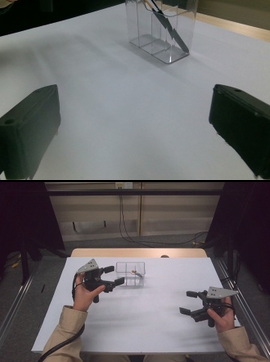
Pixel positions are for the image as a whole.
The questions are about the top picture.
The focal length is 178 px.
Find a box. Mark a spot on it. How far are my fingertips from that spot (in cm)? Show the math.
Where the fingertips would meet: pixel (133, 94), depth ≈ 11.2 cm
Box: pixel (160, 24), depth ≈ 28.2 cm
Forward = object depth - fingertip depth = 28.2 - 11.2 = 17.0 cm
Right of the fingertips ≈ 5.8 cm
Down from the fingertips ≈ -10.0 cm
Straight-line distance = sqrt(forward^2 + right^2 + down^2) = sqrt(17.0^2 + 5.8^2 + (-10.0)^2) = 20.6 cm
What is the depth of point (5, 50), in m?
0.45
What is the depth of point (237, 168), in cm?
16.4
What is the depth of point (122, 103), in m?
0.25
